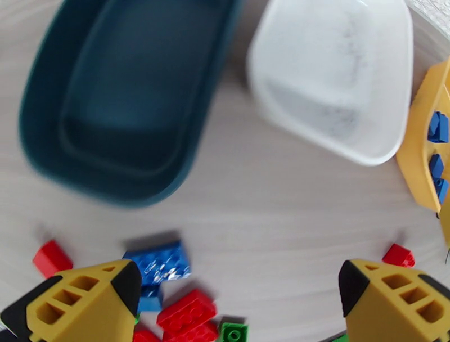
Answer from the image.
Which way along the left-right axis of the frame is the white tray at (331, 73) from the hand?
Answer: right
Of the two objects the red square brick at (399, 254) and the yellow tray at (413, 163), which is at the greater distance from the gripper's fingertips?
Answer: the red square brick
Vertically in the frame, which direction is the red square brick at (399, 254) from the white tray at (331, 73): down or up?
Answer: down
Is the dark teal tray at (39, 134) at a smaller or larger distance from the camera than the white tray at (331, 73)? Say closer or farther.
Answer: closer
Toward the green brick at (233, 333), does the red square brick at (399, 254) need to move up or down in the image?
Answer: down
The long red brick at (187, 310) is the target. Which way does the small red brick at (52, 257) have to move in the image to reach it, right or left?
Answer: right
